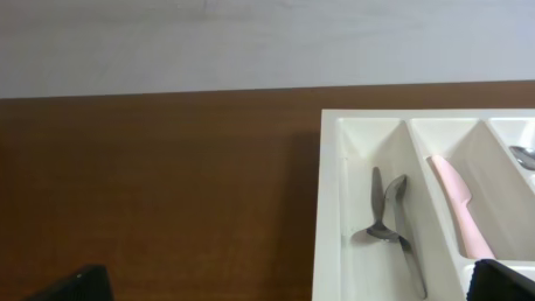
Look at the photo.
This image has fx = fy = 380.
Input: What advance is still needed to bring the fingertips level with the metal utensil near (534, 160), in millimeters? Digits only.
Output: 281
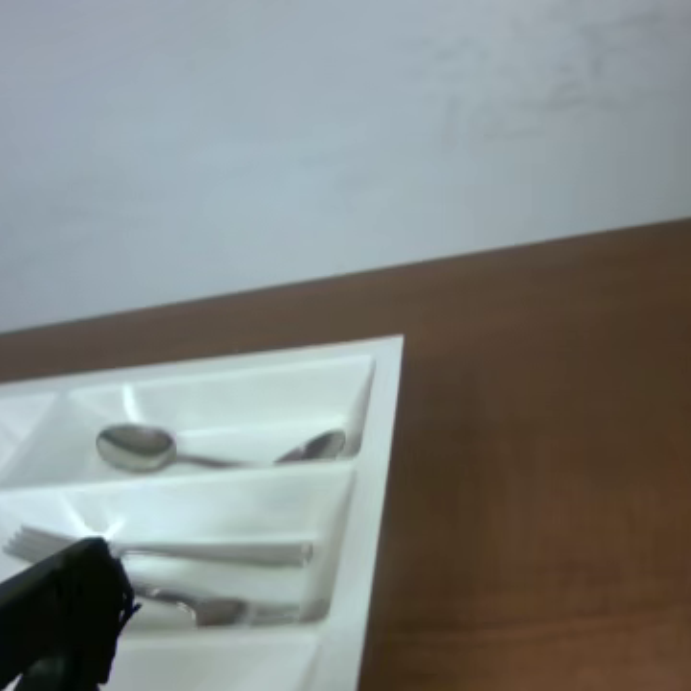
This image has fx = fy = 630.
Input: What advance is still needed to bring the fingertips level with the metal spoon, in millimeters? Digits only.
Output: 332
